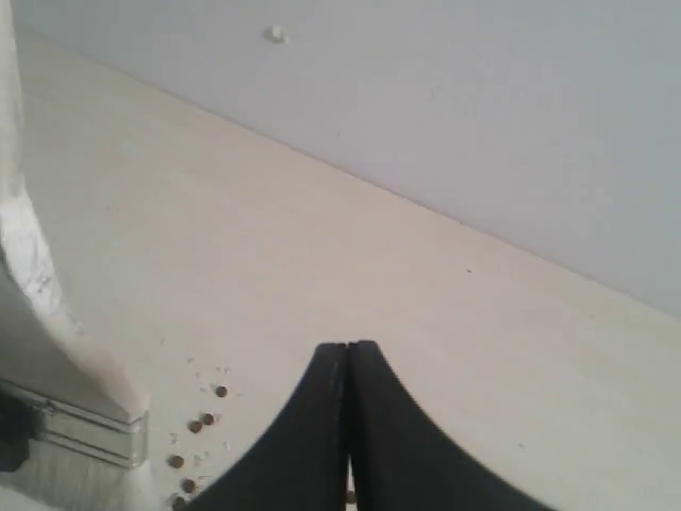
Out of pixel (31, 103) and pixel (527, 296), the one further from the camera is pixel (31, 103).
Between pixel (348, 162) and pixel (530, 163), the nearer to the camera turns out to be pixel (530, 163).
Measured point to point, pixel (527, 296) and pixel (246, 441) are 28.6 cm apart.
The distance between the lens and pixel (66, 117) is 60.1 cm.
